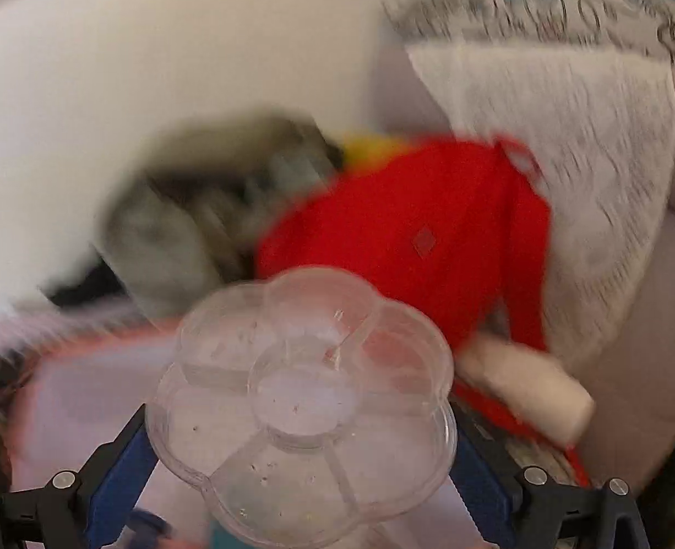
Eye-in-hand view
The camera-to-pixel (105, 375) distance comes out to 304 millimetres.
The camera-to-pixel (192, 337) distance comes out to 100 millimetres.
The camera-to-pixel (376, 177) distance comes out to 528 millimetres.
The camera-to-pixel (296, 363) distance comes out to 99 millimetres.
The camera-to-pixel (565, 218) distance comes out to 430 millimetres.
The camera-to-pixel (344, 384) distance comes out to 97 millimetres.
